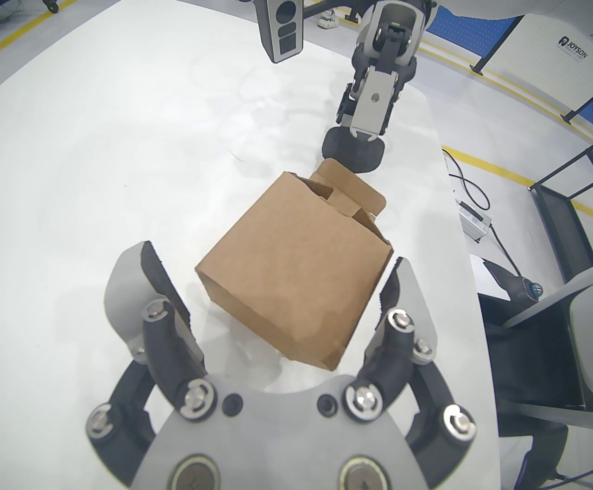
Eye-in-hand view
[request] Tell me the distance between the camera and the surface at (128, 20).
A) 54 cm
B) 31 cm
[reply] B
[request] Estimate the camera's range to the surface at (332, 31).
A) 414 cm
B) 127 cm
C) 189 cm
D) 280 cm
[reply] C
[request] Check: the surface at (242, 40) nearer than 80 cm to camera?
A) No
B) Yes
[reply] B
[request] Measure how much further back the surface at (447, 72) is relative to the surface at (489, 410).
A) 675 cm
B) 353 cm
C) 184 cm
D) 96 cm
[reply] C
